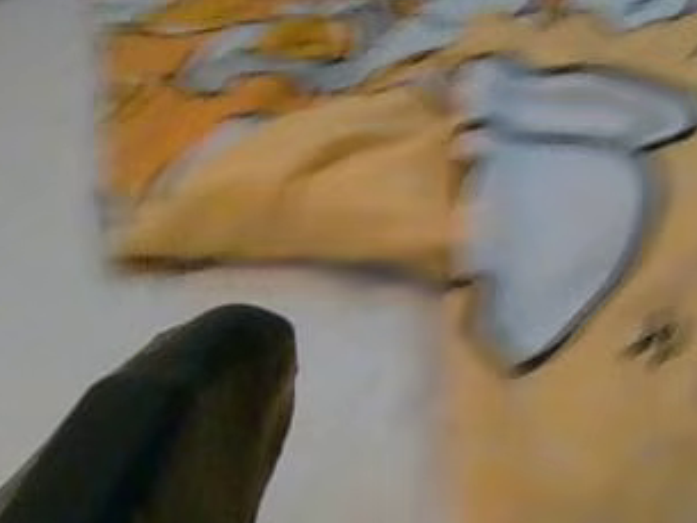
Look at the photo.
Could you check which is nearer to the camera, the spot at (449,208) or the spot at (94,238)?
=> spot at (449,208)
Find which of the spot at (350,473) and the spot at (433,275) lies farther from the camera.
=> spot at (433,275)
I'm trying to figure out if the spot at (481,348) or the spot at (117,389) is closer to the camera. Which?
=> spot at (117,389)
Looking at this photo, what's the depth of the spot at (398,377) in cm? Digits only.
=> 37.0
